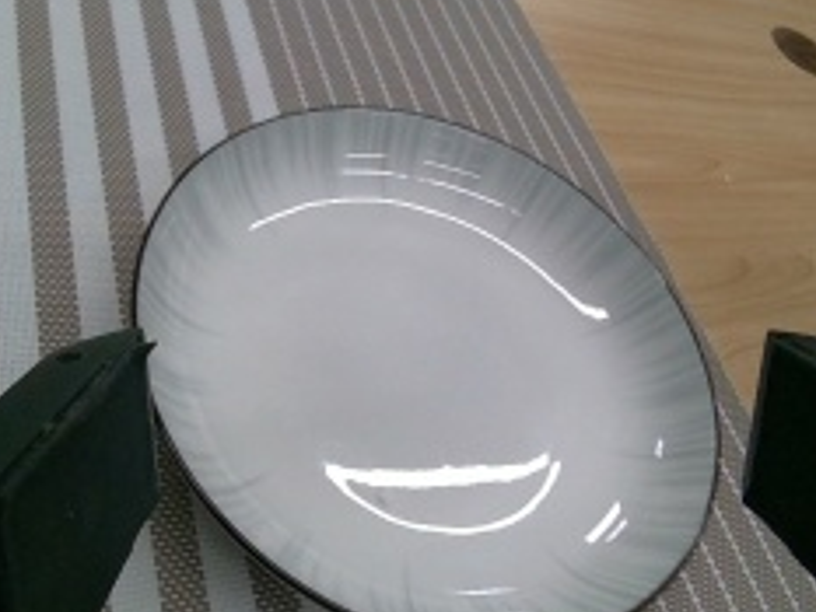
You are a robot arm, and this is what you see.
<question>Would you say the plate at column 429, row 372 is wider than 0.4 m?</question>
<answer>no</answer>
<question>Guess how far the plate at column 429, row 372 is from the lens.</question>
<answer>approximately 0.245 m</answer>
